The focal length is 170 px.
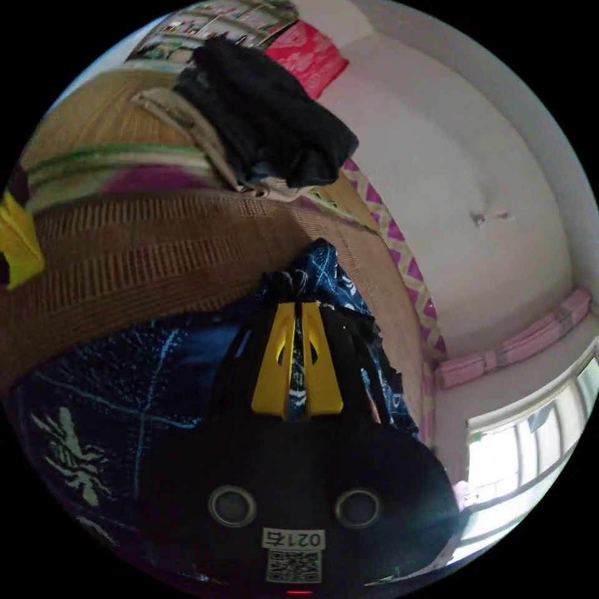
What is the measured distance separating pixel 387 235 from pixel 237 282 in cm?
164.7

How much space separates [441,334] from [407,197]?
4.393 feet

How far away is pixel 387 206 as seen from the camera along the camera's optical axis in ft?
4.47

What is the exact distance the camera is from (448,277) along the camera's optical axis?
4.104ft

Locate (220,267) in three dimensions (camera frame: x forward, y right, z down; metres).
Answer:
(0.167, -0.081, -0.037)

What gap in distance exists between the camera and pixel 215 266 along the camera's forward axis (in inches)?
6.44

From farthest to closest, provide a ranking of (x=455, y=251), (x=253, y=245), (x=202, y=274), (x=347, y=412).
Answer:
(x=455, y=251), (x=253, y=245), (x=202, y=274), (x=347, y=412)

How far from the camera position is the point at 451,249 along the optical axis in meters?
1.17

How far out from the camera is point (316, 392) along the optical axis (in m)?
0.07

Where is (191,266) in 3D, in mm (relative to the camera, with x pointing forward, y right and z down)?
(144, -100, -35)

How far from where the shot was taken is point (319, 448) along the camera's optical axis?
4.2cm

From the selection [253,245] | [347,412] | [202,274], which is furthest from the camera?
[253,245]

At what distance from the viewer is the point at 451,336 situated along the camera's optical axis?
135.3 cm

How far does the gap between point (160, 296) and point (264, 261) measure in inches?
5.24

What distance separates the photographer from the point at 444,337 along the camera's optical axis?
139.8cm

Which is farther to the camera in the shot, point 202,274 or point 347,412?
point 202,274

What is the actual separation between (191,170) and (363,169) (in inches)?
70.25

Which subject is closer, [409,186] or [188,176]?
[188,176]

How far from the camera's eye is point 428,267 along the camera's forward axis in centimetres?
133.3

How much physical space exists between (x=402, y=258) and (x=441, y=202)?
0.65 m

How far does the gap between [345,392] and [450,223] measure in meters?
1.81

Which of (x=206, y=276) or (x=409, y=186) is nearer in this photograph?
(x=206, y=276)

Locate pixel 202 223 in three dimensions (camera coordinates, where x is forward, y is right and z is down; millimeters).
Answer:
(165, -107, -89)
